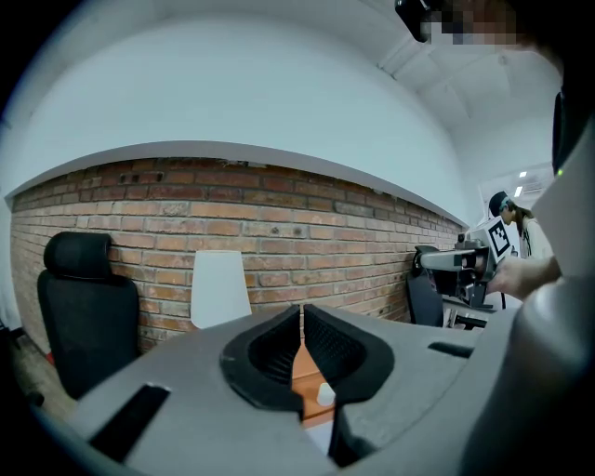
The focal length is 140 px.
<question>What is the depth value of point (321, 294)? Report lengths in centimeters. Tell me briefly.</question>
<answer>Along the camera's viewing axis, point (321, 294) is 55.6 centimeters out.</answer>
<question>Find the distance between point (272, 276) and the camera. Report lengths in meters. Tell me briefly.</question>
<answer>The distance from the camera to point (272, 276) is 0.494 meters.</answer>
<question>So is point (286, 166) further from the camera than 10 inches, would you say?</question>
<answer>yes</answer>
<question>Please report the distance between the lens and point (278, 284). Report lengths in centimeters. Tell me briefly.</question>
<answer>Along the camera's viewing axis, point (278, 284) is 50.0 centimeters out.</answer>
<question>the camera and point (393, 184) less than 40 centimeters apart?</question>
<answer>no</answer>
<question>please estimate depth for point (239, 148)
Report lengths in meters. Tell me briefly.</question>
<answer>From the viewpoint of this photo, point (239, 148) is 0.355 meters away.</answer>
